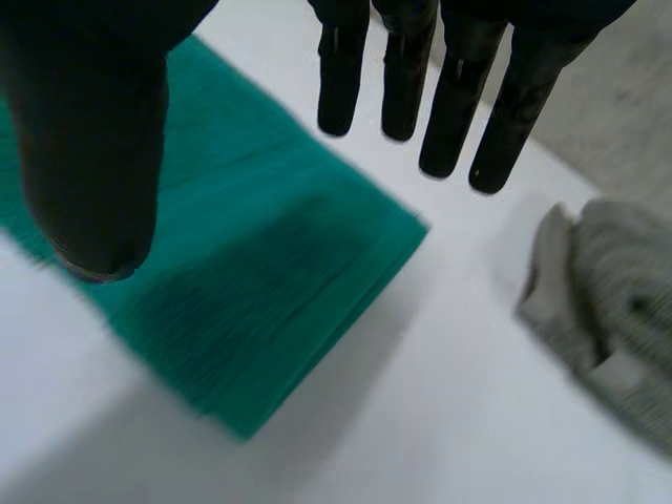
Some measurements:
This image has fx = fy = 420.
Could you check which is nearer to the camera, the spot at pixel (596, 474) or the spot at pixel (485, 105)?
The spot at pixel (596, 474).
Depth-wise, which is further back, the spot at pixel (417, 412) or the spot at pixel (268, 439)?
The spot at pixel (417, 412).
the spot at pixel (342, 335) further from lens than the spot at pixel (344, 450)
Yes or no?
Yes.
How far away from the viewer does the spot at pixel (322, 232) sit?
About 24.6 centimetres.
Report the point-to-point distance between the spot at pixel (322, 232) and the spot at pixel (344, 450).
About 12.1 centimetres.
